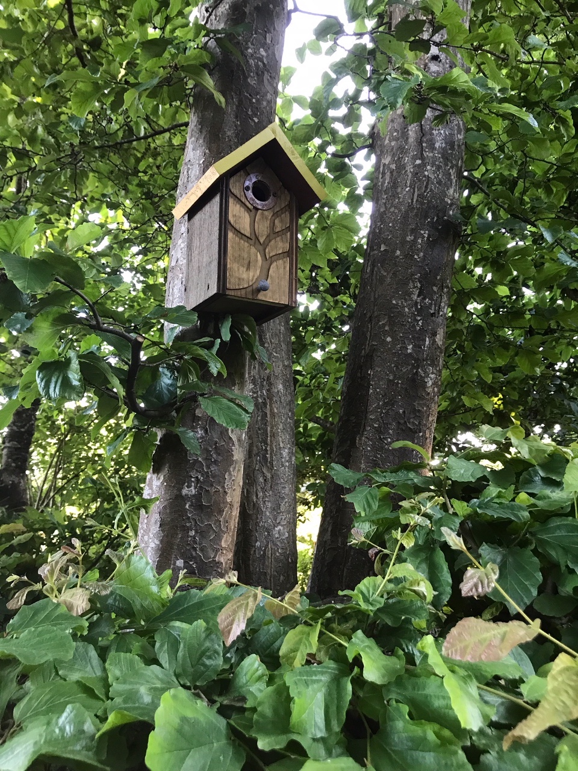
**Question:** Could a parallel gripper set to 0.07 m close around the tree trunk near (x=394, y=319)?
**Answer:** no

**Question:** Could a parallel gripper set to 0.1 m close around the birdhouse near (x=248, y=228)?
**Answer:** no

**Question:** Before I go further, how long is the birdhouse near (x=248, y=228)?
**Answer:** 0.271 m

